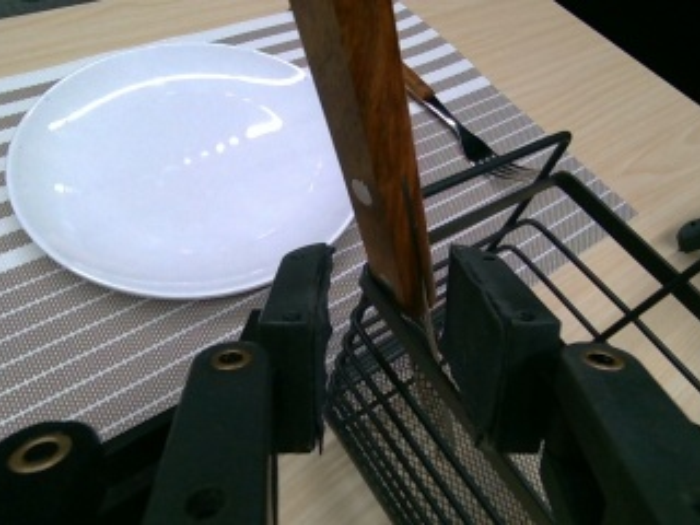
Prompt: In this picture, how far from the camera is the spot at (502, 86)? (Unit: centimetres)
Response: The camera is 38.4 centimetres from the spot at (502, 86).

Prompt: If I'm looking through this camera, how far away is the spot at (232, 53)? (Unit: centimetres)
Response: 32.6 centimetres from the camera.

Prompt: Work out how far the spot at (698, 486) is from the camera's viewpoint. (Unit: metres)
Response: The spot at (698, 486) sits about 0.050 metres away.

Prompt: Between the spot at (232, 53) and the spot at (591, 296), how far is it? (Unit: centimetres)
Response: That's roughly 28.4 centimetres.

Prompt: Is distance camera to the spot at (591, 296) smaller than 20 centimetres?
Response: Nope.

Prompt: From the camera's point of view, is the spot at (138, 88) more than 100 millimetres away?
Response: Yep.

